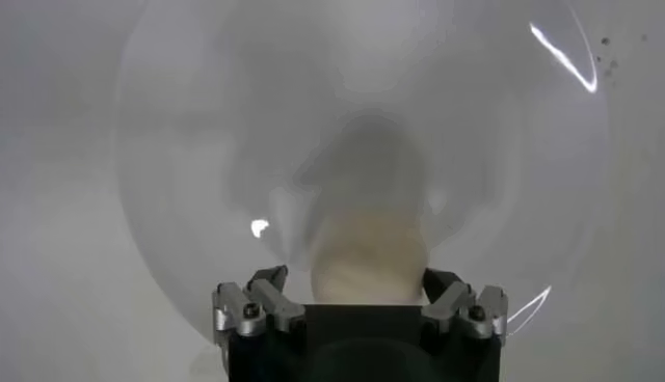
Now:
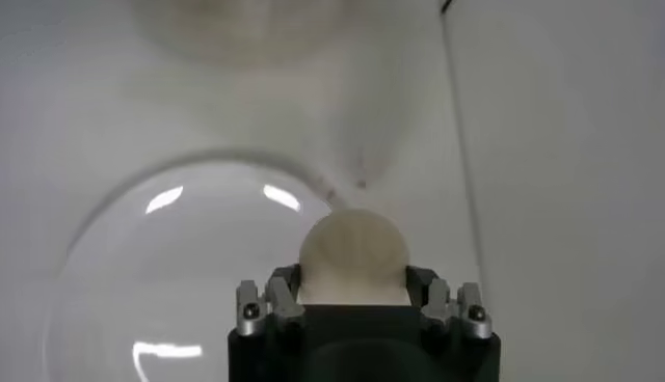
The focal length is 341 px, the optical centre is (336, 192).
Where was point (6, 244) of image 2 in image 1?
[59, 52]
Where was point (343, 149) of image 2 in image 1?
out of view
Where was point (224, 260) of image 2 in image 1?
[349, 122]
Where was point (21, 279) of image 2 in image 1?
[79, 105]
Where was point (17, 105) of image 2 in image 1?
out of view
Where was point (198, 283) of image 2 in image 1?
[309, 150]
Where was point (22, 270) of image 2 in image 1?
[80, 92]
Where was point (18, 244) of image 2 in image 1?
[73, 54]
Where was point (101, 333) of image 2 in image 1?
[177, 195]
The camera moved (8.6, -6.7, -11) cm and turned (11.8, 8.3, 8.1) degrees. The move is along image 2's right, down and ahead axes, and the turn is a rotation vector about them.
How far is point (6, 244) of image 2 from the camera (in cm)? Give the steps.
Match in image 1: (59, 52)
Lens distortion: small
Without the rotation = (59, 52) rotated by (-11.8, -8.3, -8.1) degrees = (-30, 161)
Shift in y = 161 - 244 = -83 px
Pixels from centre = 161 - 192 = -31 px
Depth = (focal length · move down - pixels from centre · move ahead) / shift = (341 · (-6.7) - (-31) · (-11)) / (-83) = (-2284.7 - 341) / (-83) = -2625.7 / (-83) = 31.6 cm
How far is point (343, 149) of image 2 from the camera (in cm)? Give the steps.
Match in image 1: out of view, so can't triangulate
Depth ≈ 39.7 cm
